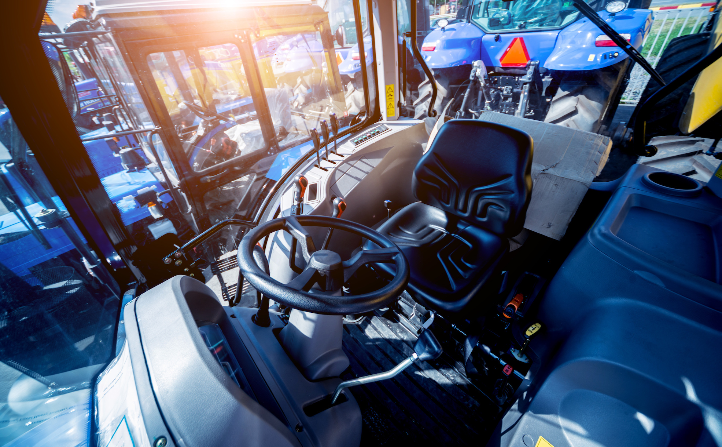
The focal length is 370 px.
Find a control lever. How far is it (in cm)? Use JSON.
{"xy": [420, 353], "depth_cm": 97.3}
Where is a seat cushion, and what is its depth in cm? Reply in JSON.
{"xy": [442, 255], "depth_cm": 136.9}
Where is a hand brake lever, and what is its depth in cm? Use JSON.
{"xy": [297, 211], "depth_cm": 143.7}
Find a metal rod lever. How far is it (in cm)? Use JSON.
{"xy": [374, 377], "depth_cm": 99.1}
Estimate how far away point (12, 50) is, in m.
1.036
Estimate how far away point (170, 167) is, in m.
1.791
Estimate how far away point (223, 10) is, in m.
1.682
